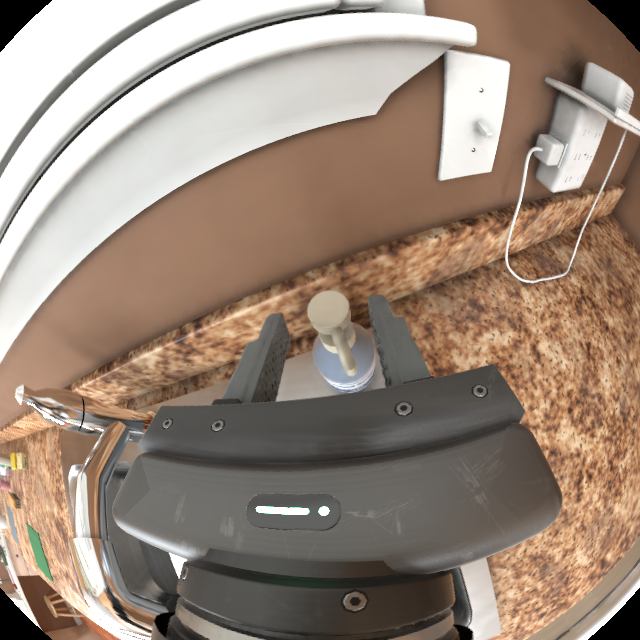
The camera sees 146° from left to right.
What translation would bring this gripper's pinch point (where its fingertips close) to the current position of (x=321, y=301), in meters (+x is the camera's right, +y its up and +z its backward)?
(-0.003, 0.011, -0.012)

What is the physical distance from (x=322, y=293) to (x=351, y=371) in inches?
2.18

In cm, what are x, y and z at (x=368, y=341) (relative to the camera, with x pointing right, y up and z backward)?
(4.4, -1.9, -22.2)

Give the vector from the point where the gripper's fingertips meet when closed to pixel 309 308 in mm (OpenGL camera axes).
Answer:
(-11, 7, -12)

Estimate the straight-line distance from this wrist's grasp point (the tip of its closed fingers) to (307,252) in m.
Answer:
0.10

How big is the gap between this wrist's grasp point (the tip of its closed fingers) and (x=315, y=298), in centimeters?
2.1

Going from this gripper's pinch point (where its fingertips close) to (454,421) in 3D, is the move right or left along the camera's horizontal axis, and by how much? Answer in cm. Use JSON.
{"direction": "right", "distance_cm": 2.6}

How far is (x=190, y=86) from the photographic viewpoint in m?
0.06

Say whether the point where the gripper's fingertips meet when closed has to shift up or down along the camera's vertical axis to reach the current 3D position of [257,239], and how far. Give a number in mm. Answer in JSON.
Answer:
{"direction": "up", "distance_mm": 67}

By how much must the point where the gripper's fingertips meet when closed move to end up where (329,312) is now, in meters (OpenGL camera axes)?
(0.002, 0.004, -0.008)

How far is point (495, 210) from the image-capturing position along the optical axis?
24.1 cm

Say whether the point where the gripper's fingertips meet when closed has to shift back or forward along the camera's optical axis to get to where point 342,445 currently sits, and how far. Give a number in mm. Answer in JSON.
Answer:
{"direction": "back", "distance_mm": 101}

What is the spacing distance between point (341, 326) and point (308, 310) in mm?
24

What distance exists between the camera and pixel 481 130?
13.3 cm

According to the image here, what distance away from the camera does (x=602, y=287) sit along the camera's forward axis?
0.25m

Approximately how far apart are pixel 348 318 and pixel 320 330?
20mm

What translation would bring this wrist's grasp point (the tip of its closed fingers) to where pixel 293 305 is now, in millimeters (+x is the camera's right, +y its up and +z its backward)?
(-32, 14, -112)

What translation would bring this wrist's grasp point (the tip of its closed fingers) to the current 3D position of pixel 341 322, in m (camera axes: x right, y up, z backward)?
(0.009, -0.003, -0.003)

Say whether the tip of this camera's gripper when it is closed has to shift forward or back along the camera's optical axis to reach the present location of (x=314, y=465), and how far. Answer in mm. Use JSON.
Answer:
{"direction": "back", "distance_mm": 104}

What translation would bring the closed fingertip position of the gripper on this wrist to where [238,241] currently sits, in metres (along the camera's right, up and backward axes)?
(-0.072, 0.064, -0.042)
